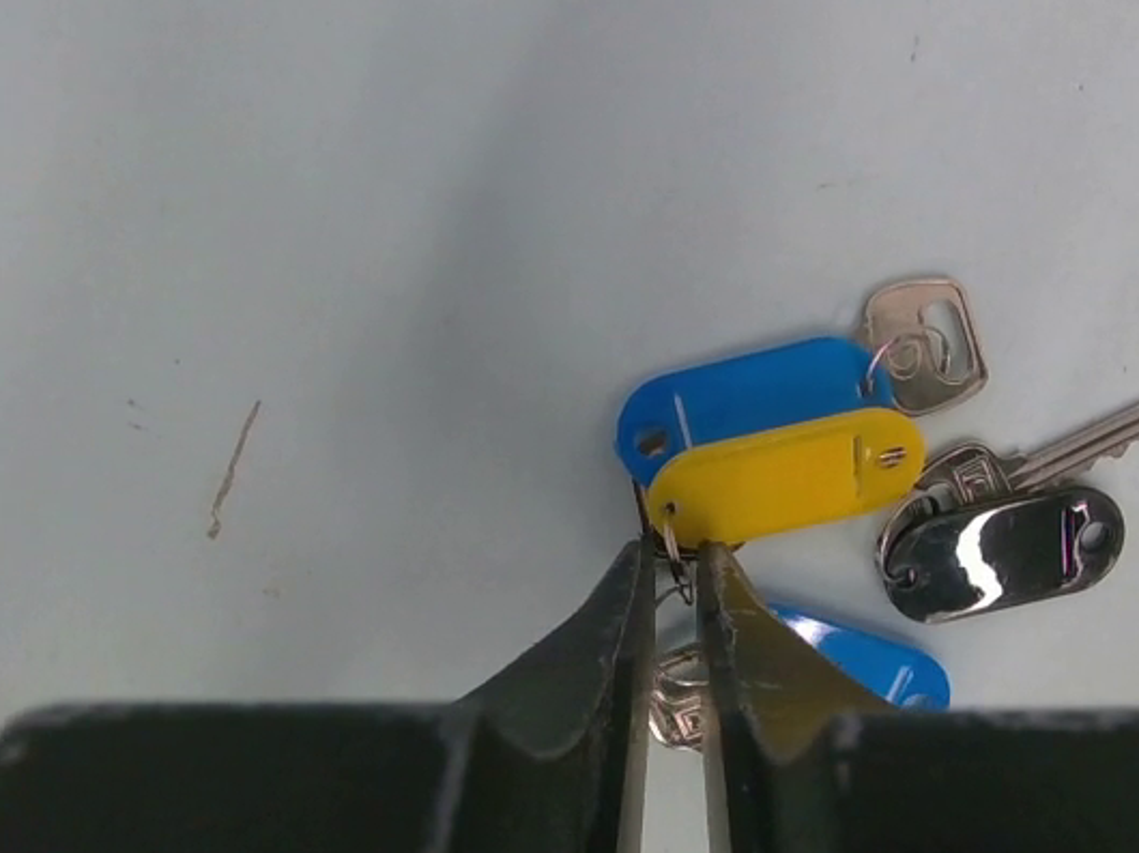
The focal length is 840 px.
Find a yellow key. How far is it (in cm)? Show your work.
Position in the image: (843, 465)
Endpoints: (647, 510), (922, 448)
Size in pixels = √((922 - 647)² + (510 - 448)²) = 282 px
True size ≈ 5.1 cm
Depth = focal length × true size / size in pixels = 840 × 5.1 / 282 = 15.2 cm
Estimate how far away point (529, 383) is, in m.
0.15
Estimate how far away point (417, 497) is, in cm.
15.3
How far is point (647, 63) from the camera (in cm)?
14.7
